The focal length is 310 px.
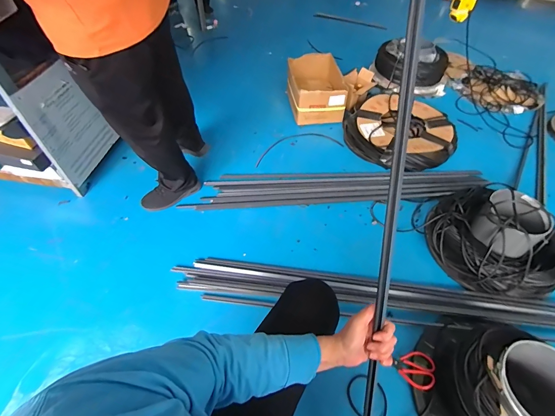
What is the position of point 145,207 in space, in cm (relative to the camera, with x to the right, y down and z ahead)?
(-54.5, -0.3, 128.5)

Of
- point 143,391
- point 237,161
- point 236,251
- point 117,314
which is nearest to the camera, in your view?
point 143,391

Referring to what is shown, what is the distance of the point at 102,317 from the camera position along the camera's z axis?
3.327ft

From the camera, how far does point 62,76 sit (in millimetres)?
1139

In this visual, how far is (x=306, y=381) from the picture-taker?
1.598ft

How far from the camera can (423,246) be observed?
120.2 cm

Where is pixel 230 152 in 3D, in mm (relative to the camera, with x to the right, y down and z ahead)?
(-225, -266, 1486)

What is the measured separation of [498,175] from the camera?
4.568ft

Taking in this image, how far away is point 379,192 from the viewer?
1338 mm

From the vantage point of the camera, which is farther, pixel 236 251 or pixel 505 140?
pixel 505 140

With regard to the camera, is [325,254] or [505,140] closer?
[325,254]

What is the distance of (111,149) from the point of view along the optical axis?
1469mm

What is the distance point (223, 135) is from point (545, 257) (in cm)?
138.4

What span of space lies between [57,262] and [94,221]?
0.209m

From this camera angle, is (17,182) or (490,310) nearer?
(490,310)

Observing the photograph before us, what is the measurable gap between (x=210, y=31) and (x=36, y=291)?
220.1 cm

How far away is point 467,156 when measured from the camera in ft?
4.847

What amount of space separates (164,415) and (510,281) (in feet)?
3.877

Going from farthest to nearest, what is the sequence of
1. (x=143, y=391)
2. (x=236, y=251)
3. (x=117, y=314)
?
(x=236, y=251) → (x=117, y=314) → (x=143, y=391)

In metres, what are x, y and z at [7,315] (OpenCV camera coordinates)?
(-0.877, 0.351, 1.014)

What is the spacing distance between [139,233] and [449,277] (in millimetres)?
1198

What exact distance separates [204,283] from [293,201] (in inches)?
20.15

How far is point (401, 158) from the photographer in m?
0.426
